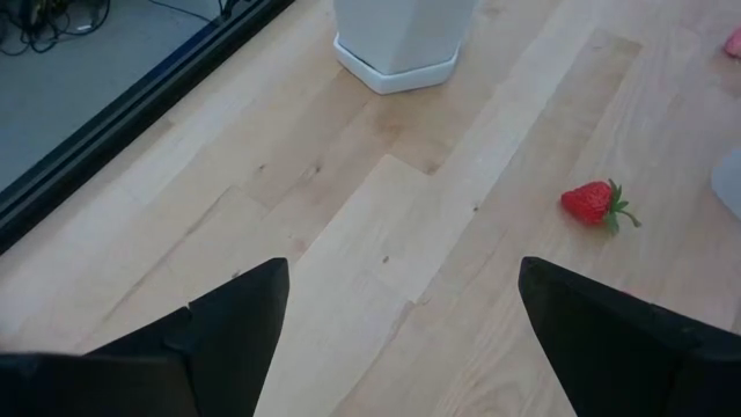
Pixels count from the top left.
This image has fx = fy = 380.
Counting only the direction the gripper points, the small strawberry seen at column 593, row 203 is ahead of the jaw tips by 17.2 cm.
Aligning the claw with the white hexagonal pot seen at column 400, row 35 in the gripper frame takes 1.0 cm right and 8.6 cm up.
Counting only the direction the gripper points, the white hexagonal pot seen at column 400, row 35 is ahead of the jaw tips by 23.5 cm.
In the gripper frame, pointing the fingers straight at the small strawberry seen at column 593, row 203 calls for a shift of 15.6 cm right and 3.5 cm down.
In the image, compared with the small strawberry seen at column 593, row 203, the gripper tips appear lower.
